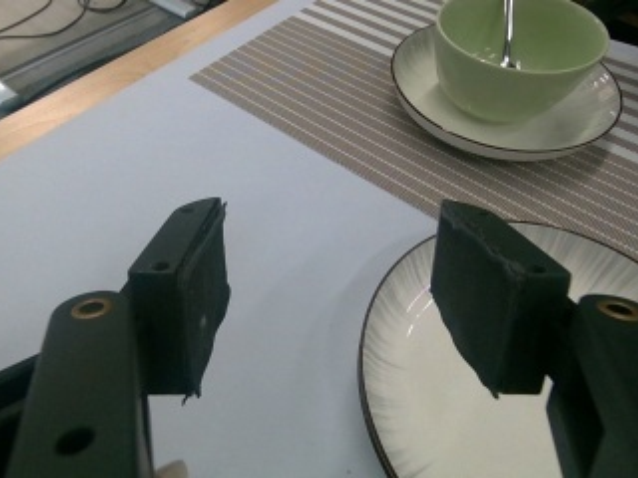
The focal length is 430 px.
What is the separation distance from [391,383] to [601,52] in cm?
27.5

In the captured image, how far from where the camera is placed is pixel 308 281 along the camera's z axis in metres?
0.276

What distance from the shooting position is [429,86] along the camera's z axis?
382mm

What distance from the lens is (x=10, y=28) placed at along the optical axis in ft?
5.430

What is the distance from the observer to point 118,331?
0.066 metres

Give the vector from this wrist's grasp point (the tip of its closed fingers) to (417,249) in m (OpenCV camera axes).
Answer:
(0.050, -0.001, 0.130)

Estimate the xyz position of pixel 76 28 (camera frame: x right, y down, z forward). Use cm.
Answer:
(-95.9, -83.4, 166.3)

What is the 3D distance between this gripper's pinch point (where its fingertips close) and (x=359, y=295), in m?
0.161

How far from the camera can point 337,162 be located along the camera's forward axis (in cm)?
33.9

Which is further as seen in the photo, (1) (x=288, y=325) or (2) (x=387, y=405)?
(1) (x=288, y=325)

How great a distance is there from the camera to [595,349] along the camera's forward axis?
65 mm

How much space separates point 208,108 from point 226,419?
0.862 ft

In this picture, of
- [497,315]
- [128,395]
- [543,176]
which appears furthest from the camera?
[543,176]

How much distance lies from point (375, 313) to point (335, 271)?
0.062 m

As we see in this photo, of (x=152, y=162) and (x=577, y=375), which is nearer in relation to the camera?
(x=577, y=375)

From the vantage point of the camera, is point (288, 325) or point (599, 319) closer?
point (599, 319)

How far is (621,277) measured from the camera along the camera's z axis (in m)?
0.245

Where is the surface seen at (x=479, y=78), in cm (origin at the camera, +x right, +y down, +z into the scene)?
(11.4, -11.4, 31.0)

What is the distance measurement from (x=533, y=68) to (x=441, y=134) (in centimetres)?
12.1

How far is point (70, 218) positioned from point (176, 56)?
0.241 m

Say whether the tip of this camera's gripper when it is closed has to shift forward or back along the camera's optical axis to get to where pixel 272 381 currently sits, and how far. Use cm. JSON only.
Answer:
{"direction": "forward", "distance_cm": 12.4}

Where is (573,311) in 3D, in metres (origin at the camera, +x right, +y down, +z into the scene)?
(0.044, 0.013, 0.076)

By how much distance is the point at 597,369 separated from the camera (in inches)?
2.47

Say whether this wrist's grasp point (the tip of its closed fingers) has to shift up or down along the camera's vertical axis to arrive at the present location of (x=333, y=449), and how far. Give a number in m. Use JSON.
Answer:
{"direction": "down", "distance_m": 0.099}

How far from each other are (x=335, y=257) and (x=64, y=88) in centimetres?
34.3

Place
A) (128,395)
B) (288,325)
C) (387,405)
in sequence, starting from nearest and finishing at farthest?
(128,395) < (387,405) < (288,325)

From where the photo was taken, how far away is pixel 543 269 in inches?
3.04
